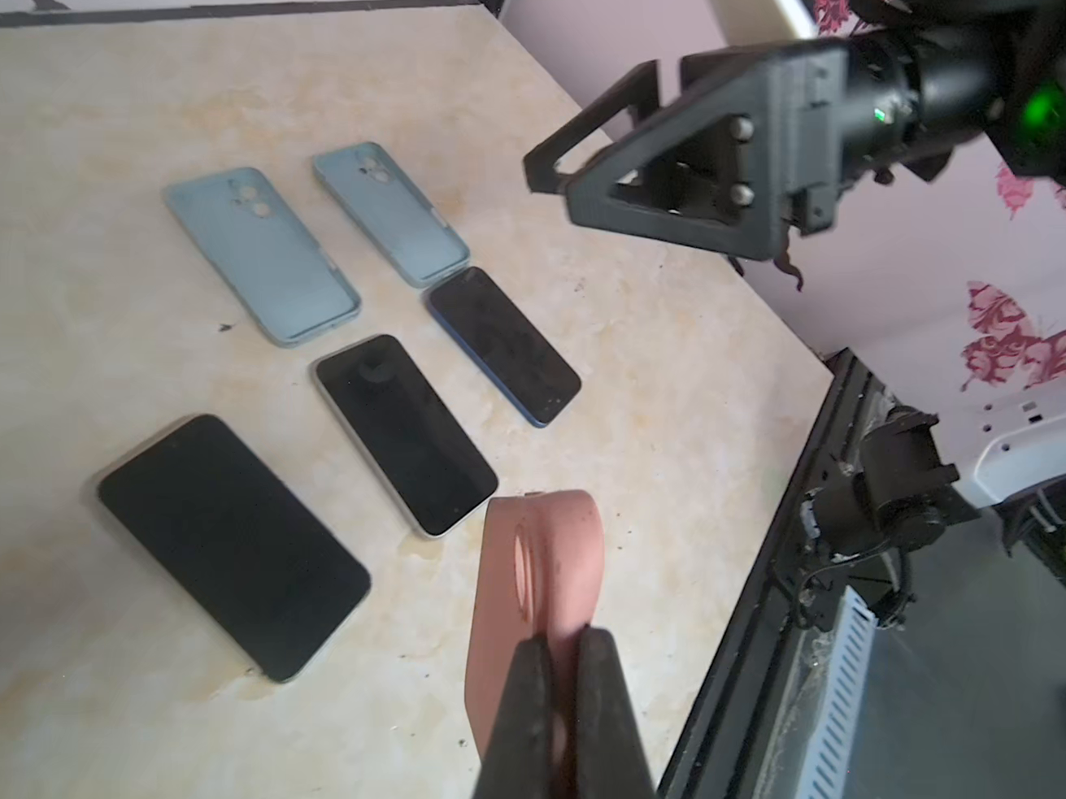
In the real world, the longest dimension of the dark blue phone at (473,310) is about 14.7 centimetres.
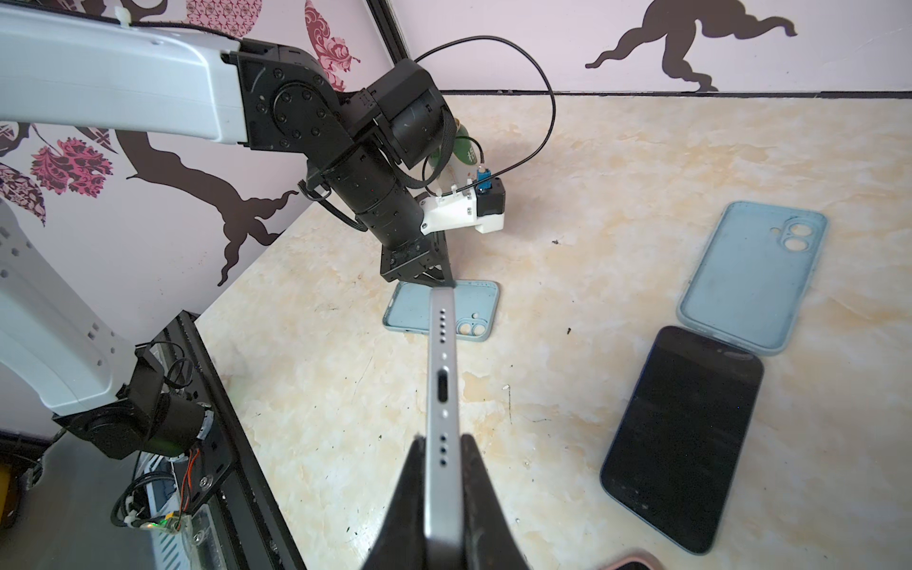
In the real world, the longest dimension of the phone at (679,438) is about 14.6 centimetres.
